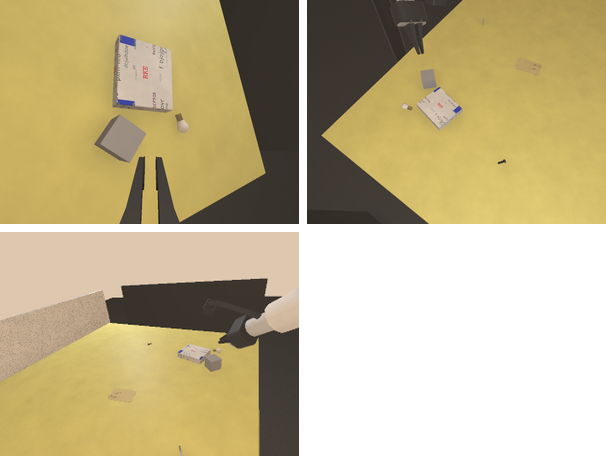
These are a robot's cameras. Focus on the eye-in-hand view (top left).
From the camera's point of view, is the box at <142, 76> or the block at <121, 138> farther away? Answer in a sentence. The more distant is the box.
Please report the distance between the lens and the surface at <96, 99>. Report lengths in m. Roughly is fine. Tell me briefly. Somewhere near 0.24 m.
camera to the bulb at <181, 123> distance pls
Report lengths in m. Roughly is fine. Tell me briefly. 0.29 m or so.
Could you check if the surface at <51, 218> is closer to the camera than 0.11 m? Nope.
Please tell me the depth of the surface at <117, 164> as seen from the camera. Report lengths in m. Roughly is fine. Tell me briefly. 0.24 m from the camera.
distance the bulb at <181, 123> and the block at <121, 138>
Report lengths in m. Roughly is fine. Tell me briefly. ~0.12 m
